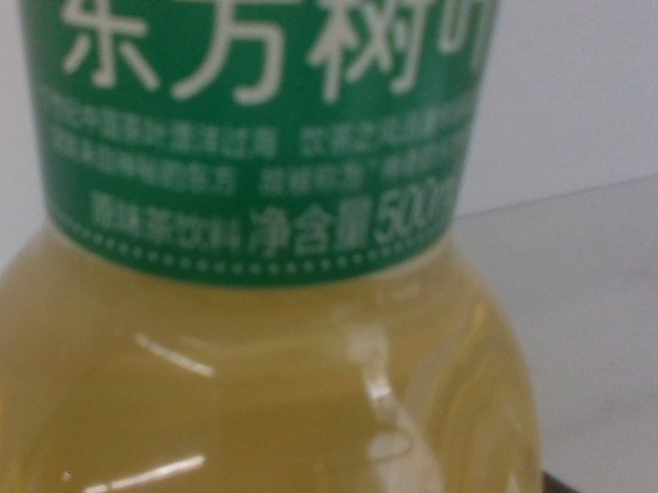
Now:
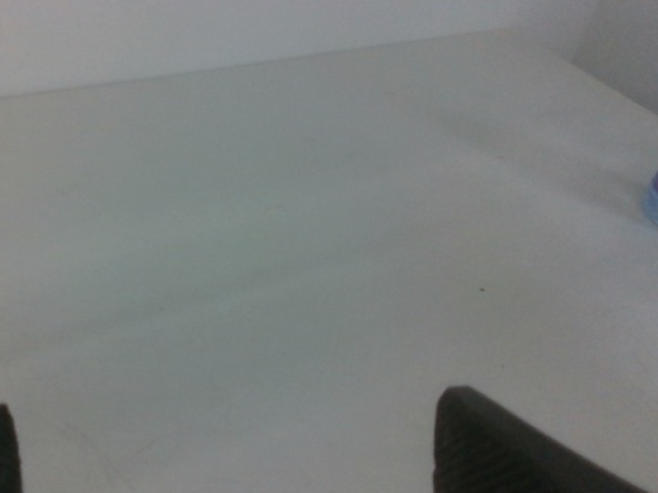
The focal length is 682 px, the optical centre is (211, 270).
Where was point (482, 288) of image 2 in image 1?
out of view
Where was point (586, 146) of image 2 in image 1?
out of view
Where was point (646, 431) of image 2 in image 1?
out of view
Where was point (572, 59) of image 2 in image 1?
out of view
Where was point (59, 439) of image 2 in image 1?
out of view
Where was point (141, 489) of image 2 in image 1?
out of view
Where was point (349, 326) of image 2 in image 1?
out of view
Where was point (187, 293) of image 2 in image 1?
out of view
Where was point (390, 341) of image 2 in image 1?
out of view
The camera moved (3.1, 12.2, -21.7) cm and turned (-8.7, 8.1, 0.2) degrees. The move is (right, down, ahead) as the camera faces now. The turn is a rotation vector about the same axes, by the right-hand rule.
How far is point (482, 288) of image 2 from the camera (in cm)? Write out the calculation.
Same point in image 1: out of view, so can't triangulate
Estimated depth ≈ 48.0 cm
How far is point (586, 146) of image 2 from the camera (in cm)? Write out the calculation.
Same point in image 1: out of view, so can't triangulate
Estimated depth ≈ 64.0 cm
